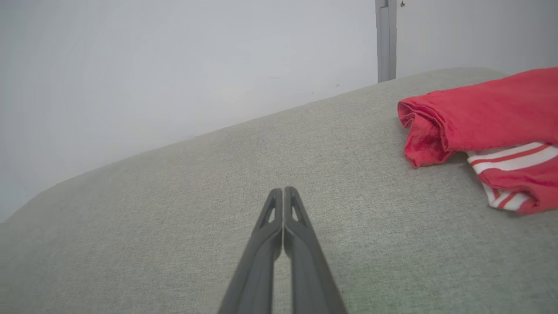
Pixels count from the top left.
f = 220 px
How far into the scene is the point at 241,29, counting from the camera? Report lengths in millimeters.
484 millimeters.
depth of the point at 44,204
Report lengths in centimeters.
46.2 centimeters or so.
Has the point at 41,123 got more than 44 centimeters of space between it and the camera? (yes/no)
Yes
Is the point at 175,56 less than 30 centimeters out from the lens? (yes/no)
No
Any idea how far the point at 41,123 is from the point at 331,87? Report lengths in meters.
About 0.794 meters apart.
